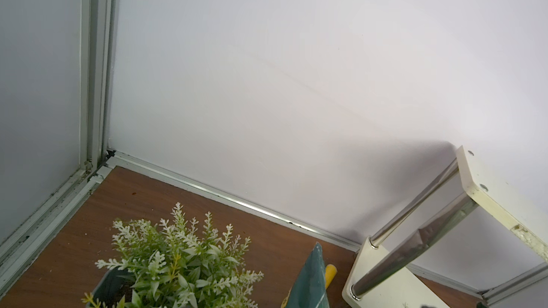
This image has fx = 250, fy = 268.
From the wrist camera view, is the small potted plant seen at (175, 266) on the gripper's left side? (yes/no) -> yes
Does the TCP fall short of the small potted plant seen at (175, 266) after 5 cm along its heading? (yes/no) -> yes
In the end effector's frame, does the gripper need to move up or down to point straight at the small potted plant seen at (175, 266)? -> down
